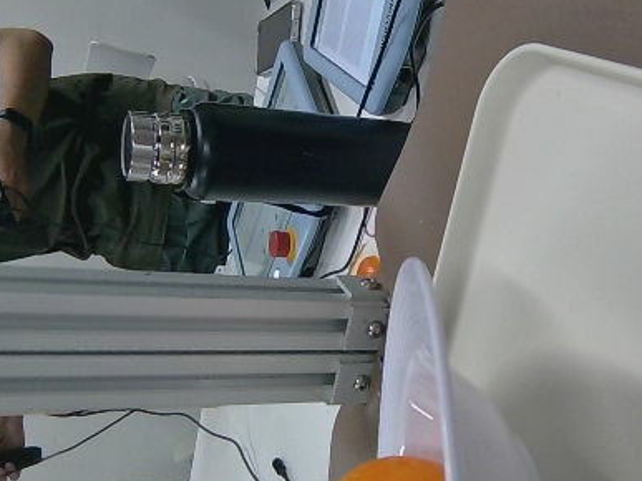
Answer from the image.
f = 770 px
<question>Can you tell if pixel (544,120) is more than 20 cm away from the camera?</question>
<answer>Yes.</answer>
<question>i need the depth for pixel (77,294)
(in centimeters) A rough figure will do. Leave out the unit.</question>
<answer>36</answer>
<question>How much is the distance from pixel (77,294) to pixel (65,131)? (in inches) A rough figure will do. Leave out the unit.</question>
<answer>48</answer>
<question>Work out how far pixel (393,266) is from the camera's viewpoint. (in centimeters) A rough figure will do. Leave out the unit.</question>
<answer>41</answer>
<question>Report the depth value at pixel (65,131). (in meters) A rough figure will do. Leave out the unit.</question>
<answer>1.51</answer>
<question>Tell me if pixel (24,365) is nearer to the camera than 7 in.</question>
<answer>No.</answer>
